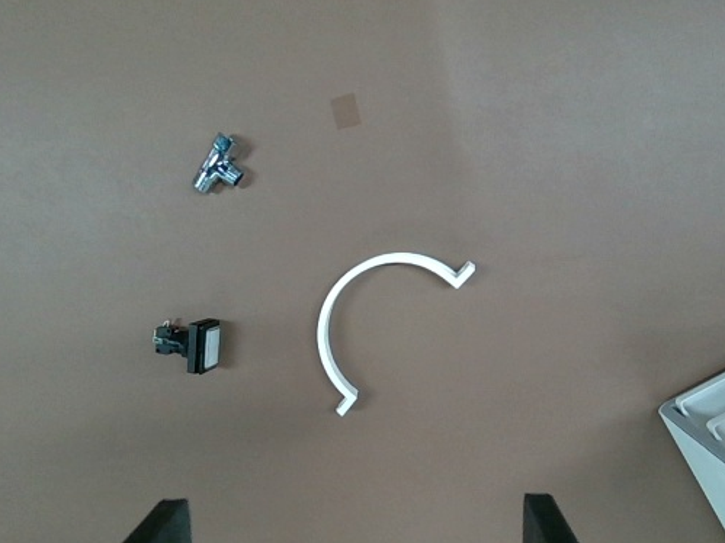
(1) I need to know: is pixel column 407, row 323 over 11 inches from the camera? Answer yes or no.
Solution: Yes
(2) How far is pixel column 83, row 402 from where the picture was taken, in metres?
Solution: Its depth is about 0.602 metres.
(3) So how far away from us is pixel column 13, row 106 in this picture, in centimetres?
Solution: It's about 57.5 centimetres away.
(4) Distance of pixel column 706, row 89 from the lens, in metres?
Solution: Looks like 0.517 metres.
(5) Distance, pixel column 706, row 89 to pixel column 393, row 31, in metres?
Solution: Looks like 0.301 metres.
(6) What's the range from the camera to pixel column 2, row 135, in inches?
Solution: Looks like 22.8 inches.
